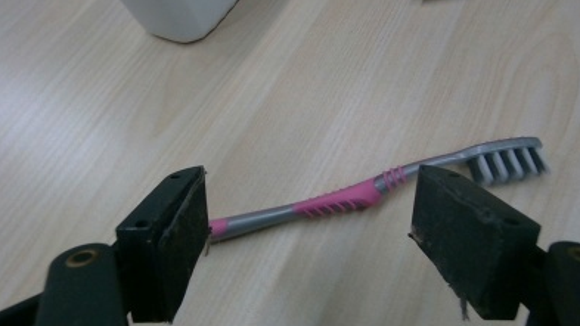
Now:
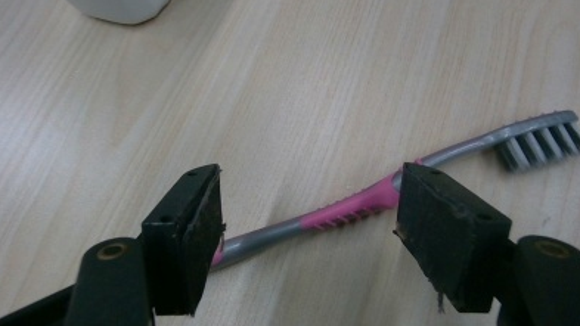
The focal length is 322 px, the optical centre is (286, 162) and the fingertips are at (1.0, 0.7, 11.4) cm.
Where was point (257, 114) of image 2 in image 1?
[273, 120]
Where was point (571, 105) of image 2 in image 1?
[543, 135]
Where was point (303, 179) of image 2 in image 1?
[303, 176]
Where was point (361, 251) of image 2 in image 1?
[342, 239]
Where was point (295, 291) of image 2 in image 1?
[283, 266]
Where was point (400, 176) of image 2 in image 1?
[383, 178]
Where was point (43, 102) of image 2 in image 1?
[106, 98]
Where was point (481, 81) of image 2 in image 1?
[466, 109]
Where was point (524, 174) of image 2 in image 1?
[492, 188]
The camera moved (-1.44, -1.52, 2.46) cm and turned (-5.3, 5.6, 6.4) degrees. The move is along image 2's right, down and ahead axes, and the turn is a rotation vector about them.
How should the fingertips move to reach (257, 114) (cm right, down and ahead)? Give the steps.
Match in image 1: (273, 120)
Lens distortion: small
Without the rotation = (273, 120) rotated by (5.3, -5.6, -6.4) degrees = (234, 92)
Shift in x = 234 - 257 = -23 px
Pixels from centre = 234 - 286 = -52 px
Depth = (focal length × move right - pixels from centre × move ahead) / shift = (322 × (-1.44) - (-52) × 2.46) / (-23) = (-463.68 - (-127.92)) / (-23) = -335.76 / (-23) = 14.6 cm
Right of the camera = (x - centre x) × depth / focal length = (257 - 286) × 14.6 / 322 = -1.3 cm
Down from the camera = (y - centre y) × depth / focal length = (114 - 162) × 14.6 / 322 = -2.2 cm
Offset = (right, down, depth) - fingertips = (-1.3, -2.2, 14.6) - (1.0, 0.7, 11.4) = (-2.3, -2.9, 3.2) cm
Between the fingers? no
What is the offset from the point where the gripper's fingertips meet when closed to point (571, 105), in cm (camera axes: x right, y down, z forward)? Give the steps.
Match in image 1: (543, 135)
Lens distortion: small
Without the rotation = (543, 135) rotated by (5.3, -5.6, -6.4) degrees = (493, 82)
Shift in x = 493 - 571 = -78 px
Pixels from centre = 493 - 286 = 207 px
Depth = (focal length × move right - pixels from centre × move ahead) / shift = (322 × (-1.44) - 207 × 2.46) / (-78) = (-463.68 - 509.22) / (-78) = -972.9 / (-78) = 12.5 cm
Right of the camera = (x - centre x) × depth / focal length = (571 - 286) × 12.5 / 322 = 11.1 cm
Down from the camera = (y - centre y) × depth / focal length = (105 - 162) × 12.5 / 322 = -2.2 cm
Offset = (right, down, depth) - fingertips = (11.1, -2.2, 12.5) - (1.0, 0.7, 11.4) = (10.1, -2.9, 1.1) cm
Between the fingers? no
